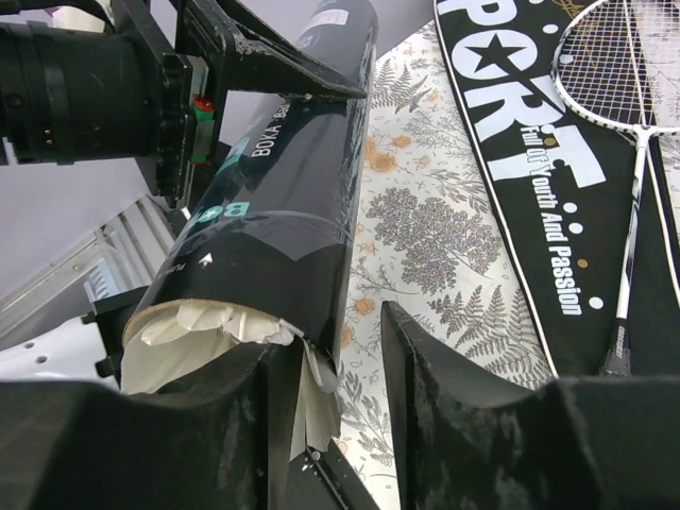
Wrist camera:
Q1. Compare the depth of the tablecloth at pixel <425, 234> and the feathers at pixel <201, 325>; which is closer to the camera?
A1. the feathers

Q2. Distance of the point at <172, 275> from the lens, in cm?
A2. approx. 12.2 centimetres

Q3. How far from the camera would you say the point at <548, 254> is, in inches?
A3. approx. 15.0 inches

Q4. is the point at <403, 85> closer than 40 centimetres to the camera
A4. no

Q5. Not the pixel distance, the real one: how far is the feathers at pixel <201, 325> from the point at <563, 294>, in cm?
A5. approx. 33.9 centimetres

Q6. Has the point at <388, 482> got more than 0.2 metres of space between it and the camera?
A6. yes

